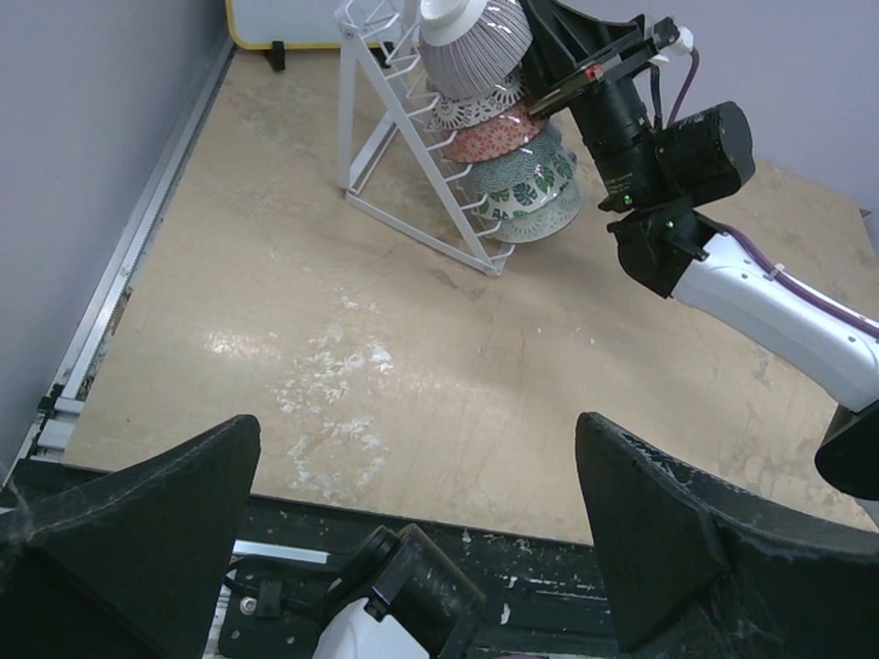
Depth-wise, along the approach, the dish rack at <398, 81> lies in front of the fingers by 0.408 meters.
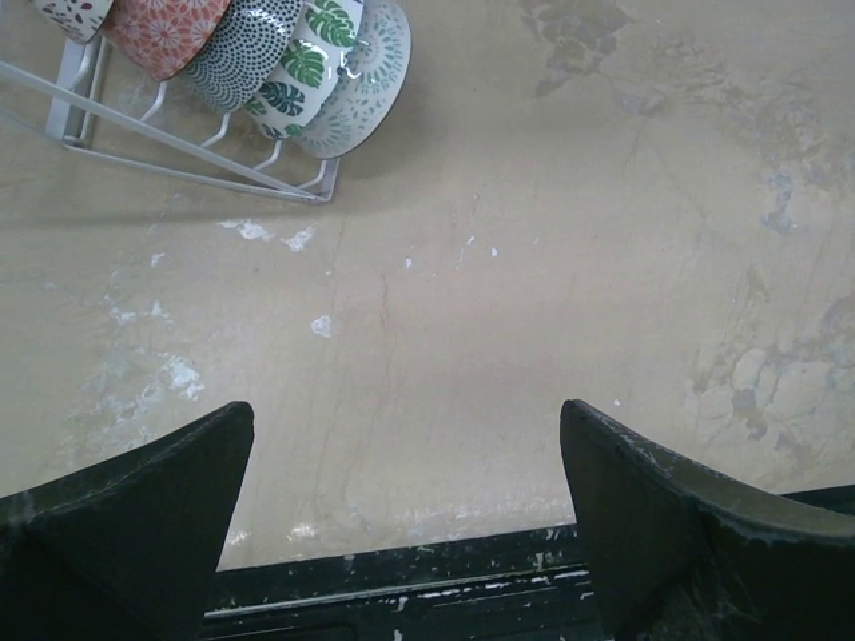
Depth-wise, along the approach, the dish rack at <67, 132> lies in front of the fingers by 0.276 meters.
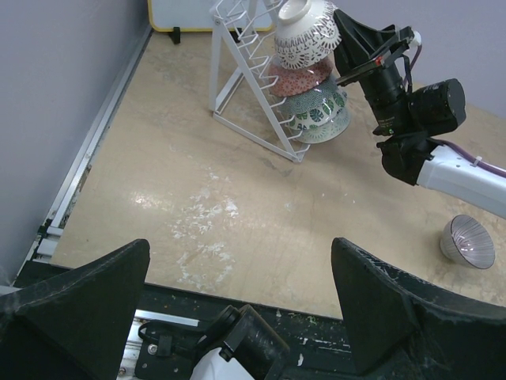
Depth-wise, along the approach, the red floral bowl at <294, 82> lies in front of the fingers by 0.383 meters.
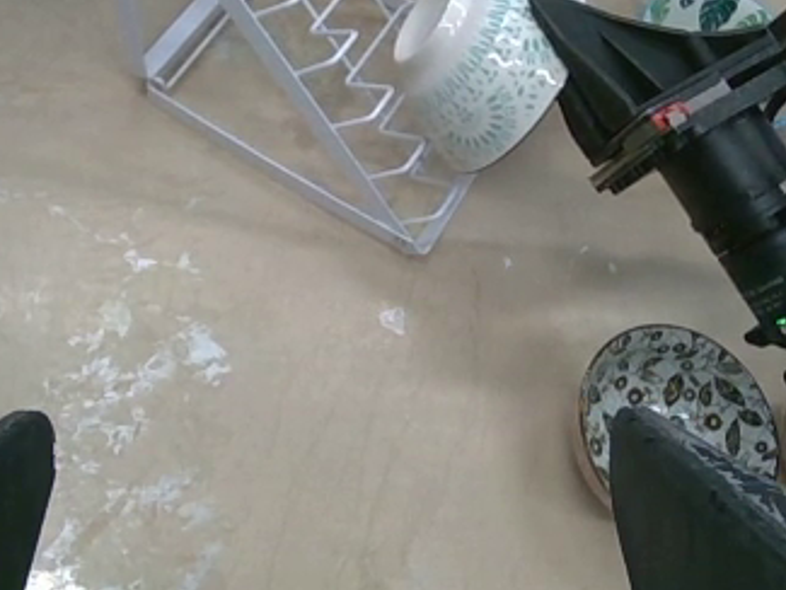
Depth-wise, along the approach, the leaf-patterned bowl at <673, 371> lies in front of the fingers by 0.238 meters.
